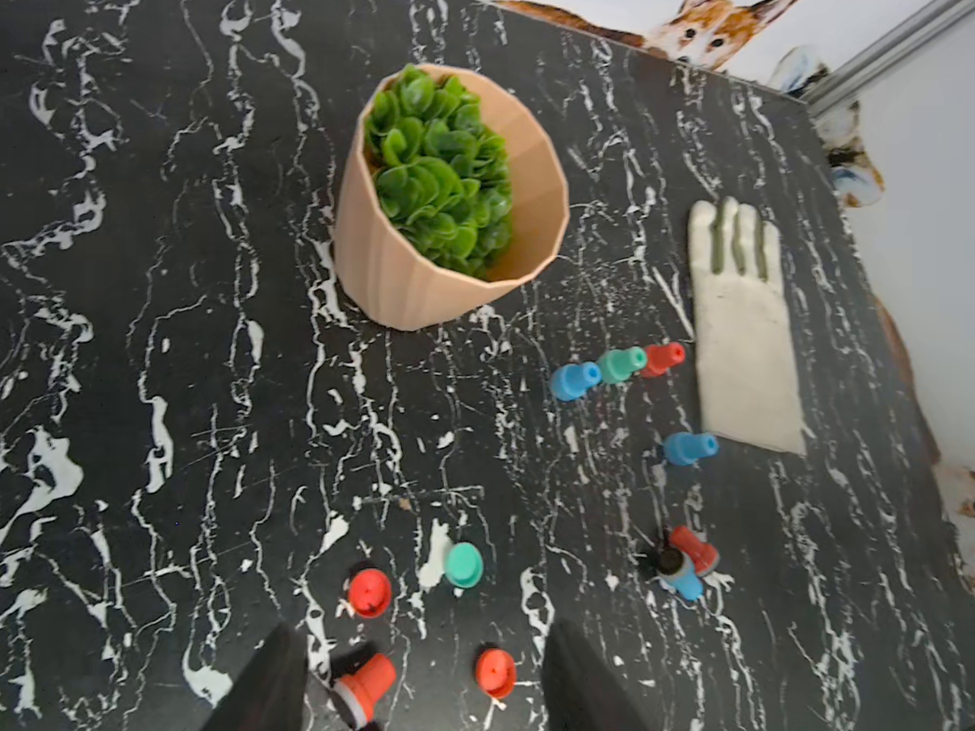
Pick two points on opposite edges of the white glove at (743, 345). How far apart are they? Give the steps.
Real size ≈ 24.1 cm
Edge pixels: (727, 199), (755, 445)
Apparent size = √((755 − 727)² + (445 − 199)²) = 248 px
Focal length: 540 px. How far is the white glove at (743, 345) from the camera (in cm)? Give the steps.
Depth = focal length × real size ÷ apparent size = 540 × 24.1 ÷ 248 = 52.5 cm
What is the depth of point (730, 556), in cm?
46.3
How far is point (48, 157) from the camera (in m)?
0.334
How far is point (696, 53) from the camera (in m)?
0.677
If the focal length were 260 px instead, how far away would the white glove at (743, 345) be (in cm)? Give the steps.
Depth = focal length × real size ÷ apparent size = 260 × 24.1 ÷ 248 = 25.3 cm
